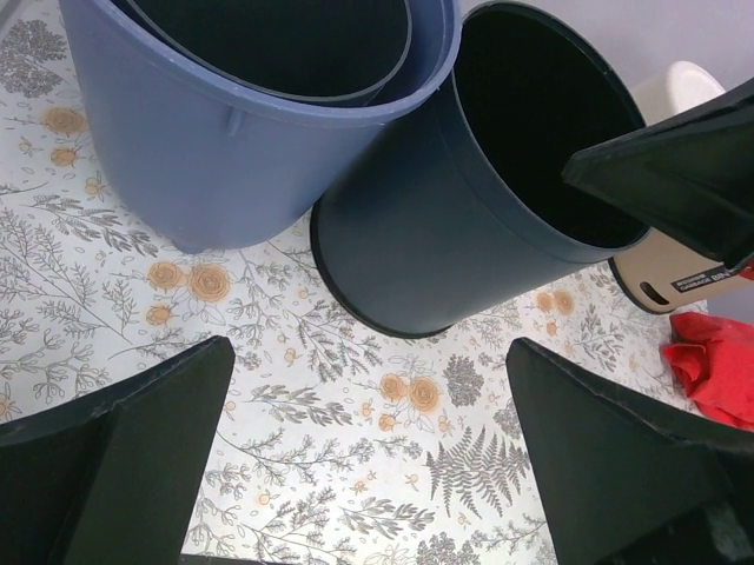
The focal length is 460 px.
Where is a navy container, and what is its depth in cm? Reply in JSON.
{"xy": [456, 217], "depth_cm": 32.5}
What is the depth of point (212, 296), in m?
0.447
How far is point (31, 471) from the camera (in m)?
0.063
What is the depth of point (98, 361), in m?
0.387
